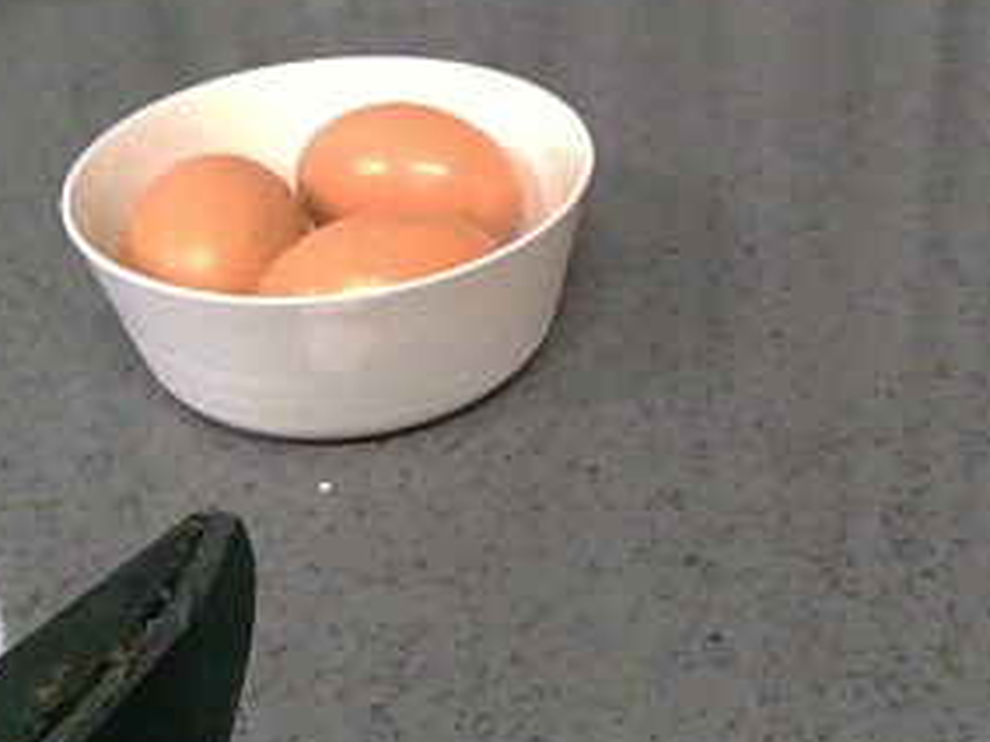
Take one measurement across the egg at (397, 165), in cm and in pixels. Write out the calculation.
Actual size ~ 5.5 cm
Edges: (300, 156), (516, 177)
Apparent size = sqrt((516 - 300)**2 + (177 - 156)**2) = 217 px
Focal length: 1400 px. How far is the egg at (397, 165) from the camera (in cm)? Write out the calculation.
Distance = focal length * actual size / apparent size = 1400 * 5.5 / 217 = 35.5 cm
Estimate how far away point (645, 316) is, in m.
0.359
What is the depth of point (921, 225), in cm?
40.0
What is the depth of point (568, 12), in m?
0.546
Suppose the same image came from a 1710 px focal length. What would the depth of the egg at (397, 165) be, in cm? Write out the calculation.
Distance = focal length * actual size / apparent size = 1710 * 5.5 / 217 = 43.3 cm
